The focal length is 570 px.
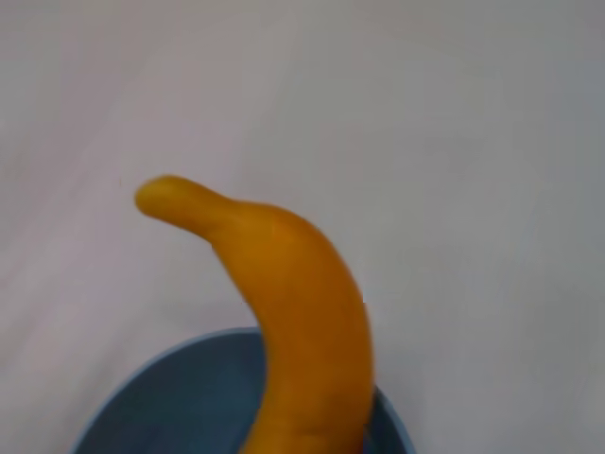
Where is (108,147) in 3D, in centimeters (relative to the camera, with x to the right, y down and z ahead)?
(-15.5, -6.3, 44.5)

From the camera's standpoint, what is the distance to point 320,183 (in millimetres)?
383

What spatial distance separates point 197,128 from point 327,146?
0.348 feet

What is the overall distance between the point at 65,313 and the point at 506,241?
0.281 metres

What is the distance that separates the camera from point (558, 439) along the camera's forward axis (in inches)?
10.99

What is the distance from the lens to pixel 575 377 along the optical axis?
0.290m

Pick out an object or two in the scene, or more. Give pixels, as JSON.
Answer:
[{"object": "bowl", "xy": [160, 407]}, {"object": "banana", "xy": [303, 321]}]

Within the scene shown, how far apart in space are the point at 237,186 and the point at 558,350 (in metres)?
0.224

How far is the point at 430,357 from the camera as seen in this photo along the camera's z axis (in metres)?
0.309

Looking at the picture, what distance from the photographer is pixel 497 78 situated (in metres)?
0.390

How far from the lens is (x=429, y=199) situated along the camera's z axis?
0.358 m

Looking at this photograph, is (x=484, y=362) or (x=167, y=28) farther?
(x=167, y=28)

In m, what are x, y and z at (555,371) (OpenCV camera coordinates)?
(0.125, 0.073, 0.293)

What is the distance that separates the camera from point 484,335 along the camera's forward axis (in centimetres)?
30.9

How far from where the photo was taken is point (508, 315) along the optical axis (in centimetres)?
31.2

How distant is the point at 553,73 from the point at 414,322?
7.70 inches

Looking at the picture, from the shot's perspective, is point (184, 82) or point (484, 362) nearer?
point (484, 362)

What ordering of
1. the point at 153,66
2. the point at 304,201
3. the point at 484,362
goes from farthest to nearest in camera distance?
the point at 153,66
the point at 304,201
the point at 484,362
